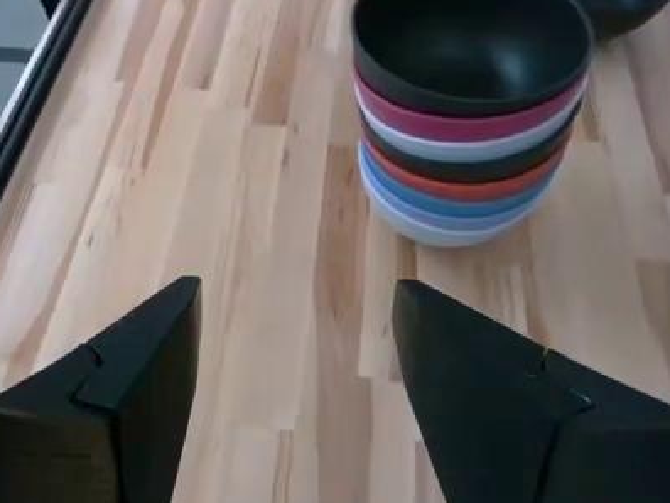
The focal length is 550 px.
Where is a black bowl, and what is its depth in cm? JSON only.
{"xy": [468, 29], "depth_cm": 40.9}
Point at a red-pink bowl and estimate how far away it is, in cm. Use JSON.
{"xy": [419, 124], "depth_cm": 33.5}
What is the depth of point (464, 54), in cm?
41.3
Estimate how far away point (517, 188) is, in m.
0.366
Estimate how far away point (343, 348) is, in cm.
44.3
